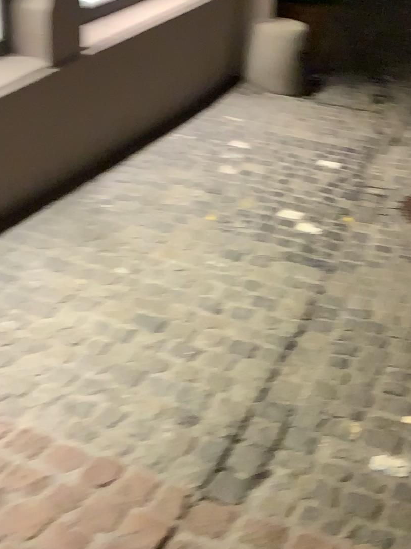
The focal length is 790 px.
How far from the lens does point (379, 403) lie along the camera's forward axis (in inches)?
85.4

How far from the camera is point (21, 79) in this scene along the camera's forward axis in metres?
2.97

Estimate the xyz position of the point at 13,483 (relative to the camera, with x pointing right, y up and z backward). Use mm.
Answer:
(-425, -462, -1767)

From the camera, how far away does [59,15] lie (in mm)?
3158

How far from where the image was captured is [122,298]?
259 cm

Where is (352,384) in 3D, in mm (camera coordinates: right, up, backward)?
(425, -317, -2254)

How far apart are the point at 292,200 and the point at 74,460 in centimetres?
201

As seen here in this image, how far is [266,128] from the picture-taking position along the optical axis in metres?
4.54

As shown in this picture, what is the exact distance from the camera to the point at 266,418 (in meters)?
2.09

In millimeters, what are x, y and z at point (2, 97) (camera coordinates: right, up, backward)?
(-695, 602, -2843)

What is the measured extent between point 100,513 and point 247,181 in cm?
227

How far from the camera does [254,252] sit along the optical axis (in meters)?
3.04

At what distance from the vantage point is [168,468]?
188 cm

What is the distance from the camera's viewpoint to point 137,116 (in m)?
4.02

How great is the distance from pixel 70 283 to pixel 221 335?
55 cm
